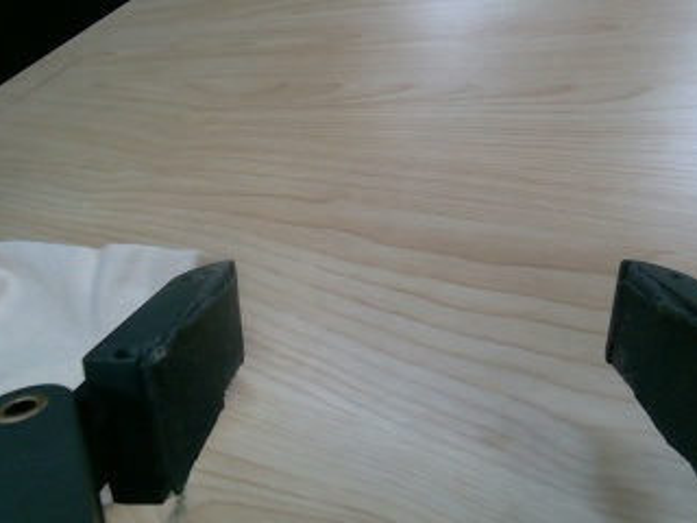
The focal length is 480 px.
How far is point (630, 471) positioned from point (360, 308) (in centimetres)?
9.5

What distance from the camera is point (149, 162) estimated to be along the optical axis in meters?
0.297

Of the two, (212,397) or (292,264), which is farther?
(292,264)

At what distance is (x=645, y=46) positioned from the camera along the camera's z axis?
220mm

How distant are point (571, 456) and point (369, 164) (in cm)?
15.3

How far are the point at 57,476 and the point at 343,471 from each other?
0.095m

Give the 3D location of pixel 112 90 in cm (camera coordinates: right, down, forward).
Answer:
(-19.2, -14.0, 40.2)

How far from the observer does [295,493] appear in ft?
0.444

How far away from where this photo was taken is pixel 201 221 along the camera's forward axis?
0.784ft

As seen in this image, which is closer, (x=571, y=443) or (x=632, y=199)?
(x=571, y=443)

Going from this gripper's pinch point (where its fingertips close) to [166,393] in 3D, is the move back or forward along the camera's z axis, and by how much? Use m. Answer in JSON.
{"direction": "back", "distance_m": 0.041}

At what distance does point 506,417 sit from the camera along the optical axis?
0.423 ft

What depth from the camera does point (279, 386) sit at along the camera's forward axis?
0.525 ft

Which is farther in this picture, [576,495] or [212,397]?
[576,495]

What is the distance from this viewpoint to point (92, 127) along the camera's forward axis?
0.363m

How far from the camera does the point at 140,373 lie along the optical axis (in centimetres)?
6.5

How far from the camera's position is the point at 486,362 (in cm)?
14.1

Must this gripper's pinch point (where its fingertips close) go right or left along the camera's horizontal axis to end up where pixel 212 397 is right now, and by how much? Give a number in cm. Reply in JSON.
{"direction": "left", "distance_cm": 4.2}

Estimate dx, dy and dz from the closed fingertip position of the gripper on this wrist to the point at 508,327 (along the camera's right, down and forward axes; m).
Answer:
(0.033, 0.015, 0.035)

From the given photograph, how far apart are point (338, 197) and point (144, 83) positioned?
0.260 metres

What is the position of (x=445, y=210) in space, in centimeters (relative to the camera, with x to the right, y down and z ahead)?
(3.9, -2.1, 19.0)

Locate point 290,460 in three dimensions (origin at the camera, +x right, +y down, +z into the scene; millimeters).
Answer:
(-17, 59, 142)

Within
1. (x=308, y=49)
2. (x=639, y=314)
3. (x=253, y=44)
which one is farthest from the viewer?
(x=253, y=44)

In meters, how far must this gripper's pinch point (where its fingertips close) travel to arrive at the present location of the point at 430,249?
0.069

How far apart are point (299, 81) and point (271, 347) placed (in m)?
0.200

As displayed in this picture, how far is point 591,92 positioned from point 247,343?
18.7 cm

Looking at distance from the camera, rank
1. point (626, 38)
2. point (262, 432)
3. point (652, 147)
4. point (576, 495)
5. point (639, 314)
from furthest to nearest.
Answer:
point (626, 38) → point (652, 147) → point (262, 432) → point (576, 495) → point (639, 314)
